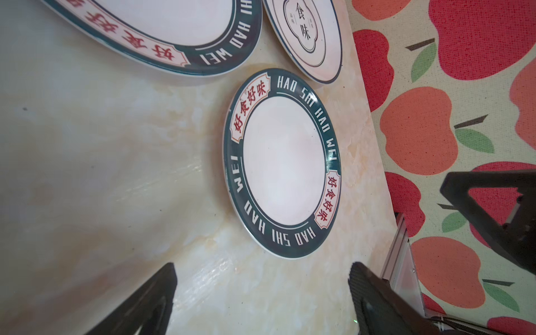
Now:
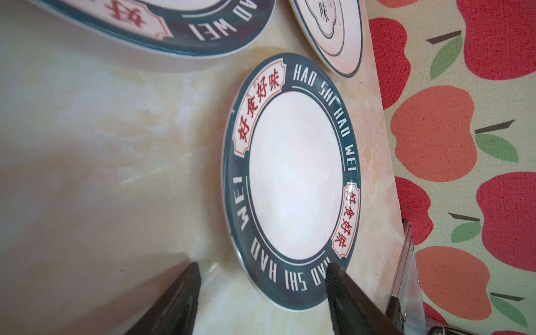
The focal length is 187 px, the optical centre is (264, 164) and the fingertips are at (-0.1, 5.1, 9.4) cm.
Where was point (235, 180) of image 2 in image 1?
[232, 158]
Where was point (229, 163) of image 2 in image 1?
[227, 145]
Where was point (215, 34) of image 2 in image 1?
[217, 59]
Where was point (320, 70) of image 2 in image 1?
[300, 79]
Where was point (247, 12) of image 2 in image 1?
[239, 42]
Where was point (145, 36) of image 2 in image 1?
[174, 65]
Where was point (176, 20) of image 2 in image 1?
[192, 53]
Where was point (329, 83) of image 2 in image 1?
[308, 88]
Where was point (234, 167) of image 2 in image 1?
[231, 149]
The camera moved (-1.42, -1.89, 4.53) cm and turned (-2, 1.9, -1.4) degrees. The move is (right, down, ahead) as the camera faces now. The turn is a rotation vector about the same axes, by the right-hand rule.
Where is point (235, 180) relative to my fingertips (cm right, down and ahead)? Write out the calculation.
Same point in image 1: (232, 158)
Lens distortion: small
Corrected for the turn = (232, 158) rotated by (2, -1.9, 1.4) degrees = (226, 151)
Disparity in y = 151 - 180 = -29 px
Pixels from centre = 151 - 164 = -13 px
Depth = (focal length * move down - pixels from centre * move ahead) / disparity = (187 * (-1.89) - (-13) * 4.53) / (-29) = (-353.43 - (-58.89)) / (-29) = -294.54 / (-29) = 10.2 cm
Right of the camera = (x - centre x) * depth / focal length = (235 - 264) * 10.2 / 187 = -1.6 cm
Down from the camera = (y - centre y) * depth / focal length = (180 - 164) * 10.2 / 187 = 0.9 cm
From the fingertips = (right, down, depth) - fingertips = (-1.6, 0.9, 10.2) - (-0.1, 5.1, 9.4) = (-1.5, -4.2, 0.8) cm
Would closing now pinch that exact spot? no
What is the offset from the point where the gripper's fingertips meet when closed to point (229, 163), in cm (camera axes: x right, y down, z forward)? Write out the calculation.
Same point in image 1: (227, 145)
Lens distortion: small, but non-square pixels can throw off triangulation
Depth by eye: about 9.8 cm
Right of the camera = (x - centre x) * depth / focal length = (229 - 264) * 9.8 / 187 = -1.8 cm
Down from the camera = (y - centre y) * depth / focal length = (163 - 164) * 9.8 / 187 = -0.1 cm
From the fingertips = (right, down, depth) - fingertips = (-1.8, -0.1, 9.8) - (-0.1, 5.1, 9.4) = (-1.7, -5.2, 0.4) cm
Would closing now pinch that exact spot? no
